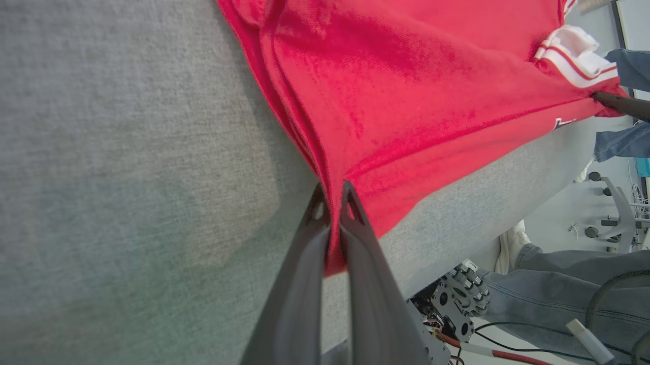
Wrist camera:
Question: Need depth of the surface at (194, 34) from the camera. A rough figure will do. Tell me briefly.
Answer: From the lens, the surface at (194, 34) is about 9 cm away.

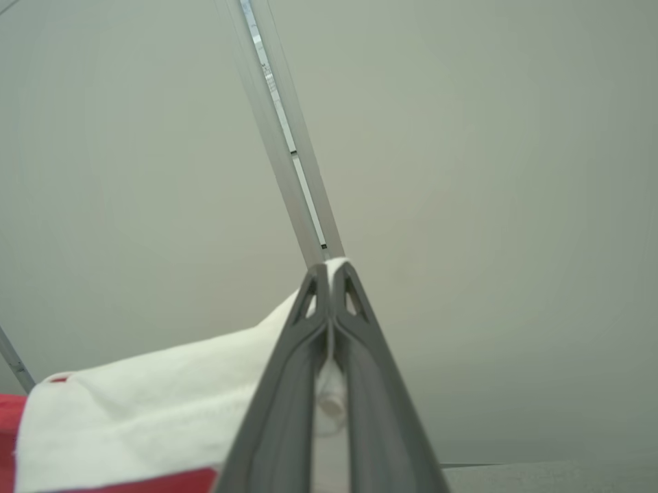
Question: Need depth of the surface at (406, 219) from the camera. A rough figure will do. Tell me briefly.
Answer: From the lens, the surface at (406, 219) is about 59 cm away.

